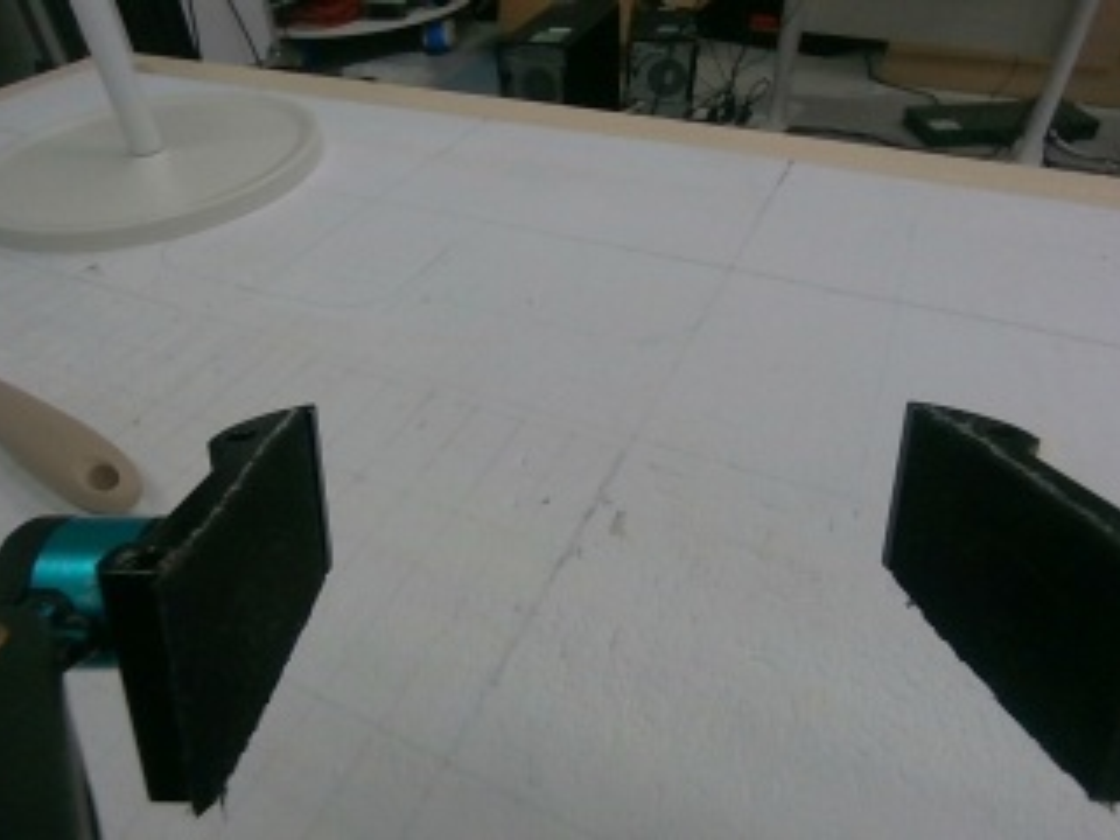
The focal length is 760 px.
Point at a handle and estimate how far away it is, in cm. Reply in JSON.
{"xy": [78, 463], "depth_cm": 24.5}
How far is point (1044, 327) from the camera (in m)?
0.30
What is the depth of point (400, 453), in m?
0.27
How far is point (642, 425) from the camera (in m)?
0.27
